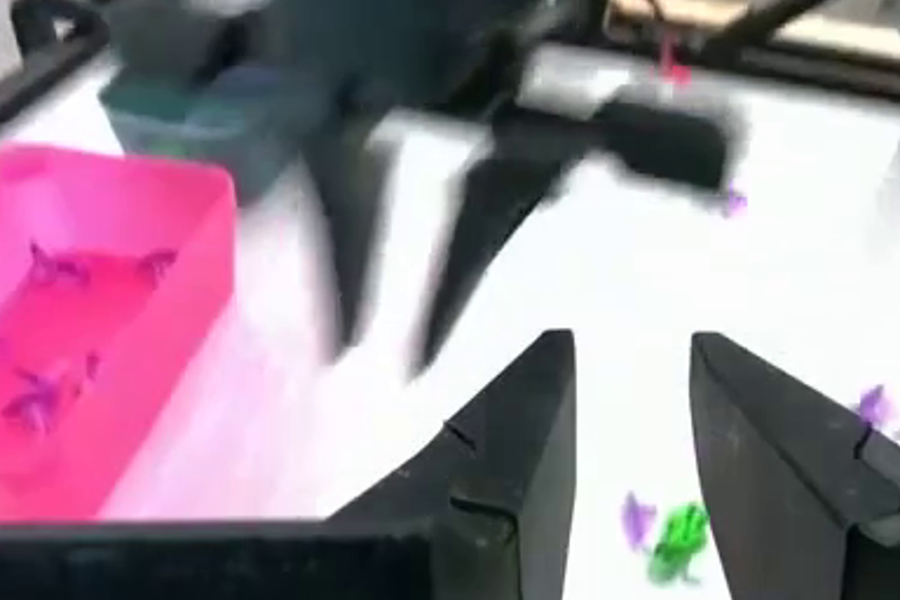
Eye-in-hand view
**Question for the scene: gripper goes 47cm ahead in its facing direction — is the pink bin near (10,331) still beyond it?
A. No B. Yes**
A

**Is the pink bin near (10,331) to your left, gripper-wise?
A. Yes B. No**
A

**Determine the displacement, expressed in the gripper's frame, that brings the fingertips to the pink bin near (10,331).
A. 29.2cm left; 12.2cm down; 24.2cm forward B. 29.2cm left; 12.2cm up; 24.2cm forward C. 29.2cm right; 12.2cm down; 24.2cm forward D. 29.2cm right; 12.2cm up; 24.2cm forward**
A

